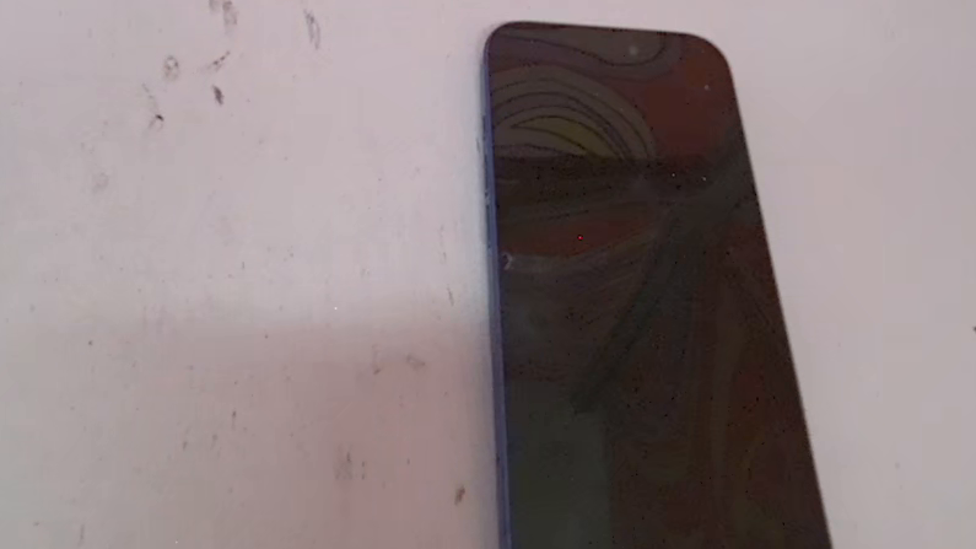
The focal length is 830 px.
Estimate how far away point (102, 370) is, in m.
0.182
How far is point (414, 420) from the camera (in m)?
0.187
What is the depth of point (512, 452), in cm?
17.9
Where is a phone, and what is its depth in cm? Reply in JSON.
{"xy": [659, 483], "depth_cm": 18.0}
